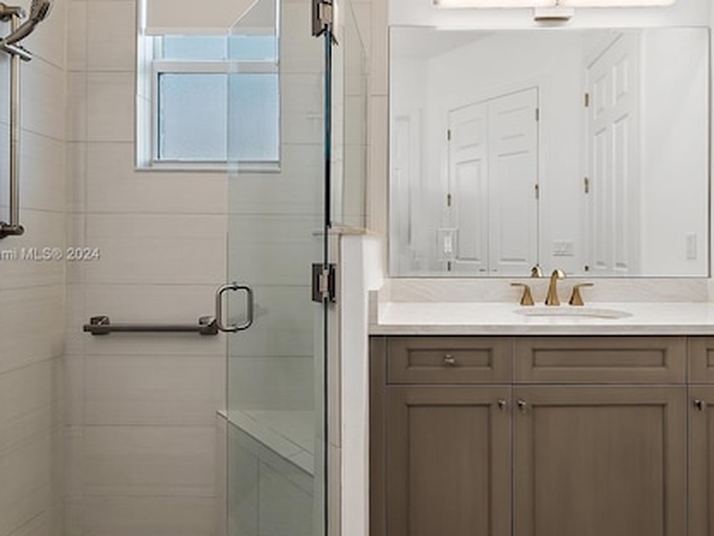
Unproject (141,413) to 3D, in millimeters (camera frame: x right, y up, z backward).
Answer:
(-793, -538, -2748)

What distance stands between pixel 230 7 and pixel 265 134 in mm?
1011

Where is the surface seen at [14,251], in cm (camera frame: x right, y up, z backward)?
(-111, 5, -244)

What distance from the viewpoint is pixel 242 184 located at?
213cm

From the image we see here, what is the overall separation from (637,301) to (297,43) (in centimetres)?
161

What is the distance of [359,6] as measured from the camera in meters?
2.66

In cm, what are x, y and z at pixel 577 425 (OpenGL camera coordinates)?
(64, -46, -202)

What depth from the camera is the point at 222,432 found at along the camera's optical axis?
2626mm

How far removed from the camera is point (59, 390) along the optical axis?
274 cm

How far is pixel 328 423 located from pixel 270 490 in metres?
0.33

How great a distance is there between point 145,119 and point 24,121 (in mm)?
418

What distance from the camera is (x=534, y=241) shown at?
8.73ft

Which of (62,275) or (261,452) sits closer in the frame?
(261,452)

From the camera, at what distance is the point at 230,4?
272cm

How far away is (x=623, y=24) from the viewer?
2.63 m

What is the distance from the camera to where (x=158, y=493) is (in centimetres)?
274

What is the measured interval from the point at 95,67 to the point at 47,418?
128 cm

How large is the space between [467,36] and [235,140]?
1.06 meters

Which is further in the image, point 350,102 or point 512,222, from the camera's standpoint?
point 512,222

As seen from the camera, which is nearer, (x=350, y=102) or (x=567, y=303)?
(x=350, y=102)

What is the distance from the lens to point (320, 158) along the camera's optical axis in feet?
5.61
